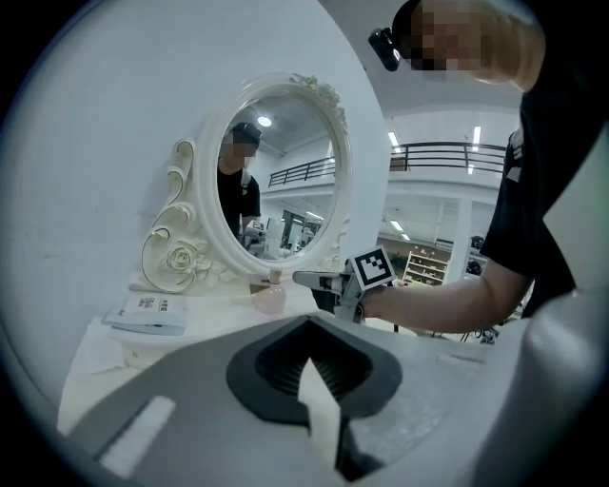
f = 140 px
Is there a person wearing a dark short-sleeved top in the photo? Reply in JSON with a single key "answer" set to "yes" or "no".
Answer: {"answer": "yes"}
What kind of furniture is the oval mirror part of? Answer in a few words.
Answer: A white dressing table
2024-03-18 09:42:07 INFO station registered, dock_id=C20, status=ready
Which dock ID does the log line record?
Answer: The log line records dock ID C20.
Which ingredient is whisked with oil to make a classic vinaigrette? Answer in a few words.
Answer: Vinegar
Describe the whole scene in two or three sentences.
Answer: A wide fisheye view shows a white vanity with an ornate oval mirror, with a packet and a small pinkish object on its top. A person in a black top and cap reaches in from the right, holding a device with a black-and-white square marker. Behind them is a bright indoor space with an upper railing and shelves, and part of a grey and black gripper fills the foreground.
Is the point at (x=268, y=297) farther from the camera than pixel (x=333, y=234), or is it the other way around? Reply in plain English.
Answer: In this photo, of the point at (x=268, y=297) and pixel (x=333, y=234), the more distant one is pixel (x=333, y=234).
